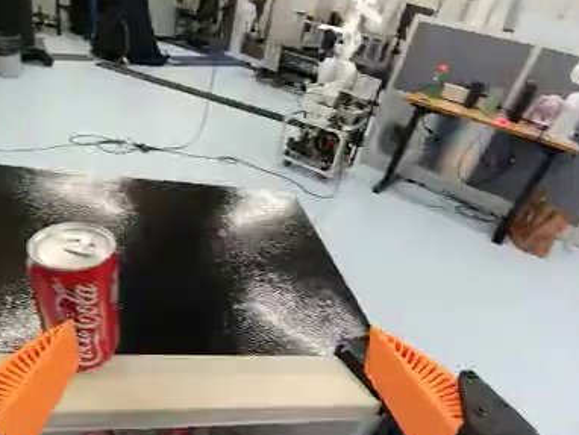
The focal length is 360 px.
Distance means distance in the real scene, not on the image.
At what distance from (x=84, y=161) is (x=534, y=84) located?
10.434ft

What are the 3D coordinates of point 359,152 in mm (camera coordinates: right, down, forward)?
(663, -615, 3782)

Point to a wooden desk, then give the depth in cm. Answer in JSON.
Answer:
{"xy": [487, 118], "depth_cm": 286.1}

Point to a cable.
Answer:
(137, 146)

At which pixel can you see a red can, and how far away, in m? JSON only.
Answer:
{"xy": [75, 296], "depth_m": 0.218}

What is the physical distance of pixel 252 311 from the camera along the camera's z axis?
1.193ft

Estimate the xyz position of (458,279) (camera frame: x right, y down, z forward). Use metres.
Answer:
(0.946, 0.365, 2.224)

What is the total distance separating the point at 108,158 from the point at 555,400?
8.903ft

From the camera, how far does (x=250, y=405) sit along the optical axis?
27.0 centimetres

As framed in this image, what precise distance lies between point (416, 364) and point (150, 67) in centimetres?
591.9

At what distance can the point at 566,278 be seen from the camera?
8.625 feet

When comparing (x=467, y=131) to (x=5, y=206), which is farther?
(x=467, y=131)

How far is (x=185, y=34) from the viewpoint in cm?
759.1

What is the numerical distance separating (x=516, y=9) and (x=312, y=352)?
4.037 m

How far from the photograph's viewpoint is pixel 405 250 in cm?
237.2

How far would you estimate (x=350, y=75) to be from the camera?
2.711 metres

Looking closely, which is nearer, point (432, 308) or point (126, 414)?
point (126, 414)

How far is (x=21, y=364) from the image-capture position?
0.408ft

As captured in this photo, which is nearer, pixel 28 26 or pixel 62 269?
pixel 62 269

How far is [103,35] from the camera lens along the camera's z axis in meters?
4.927
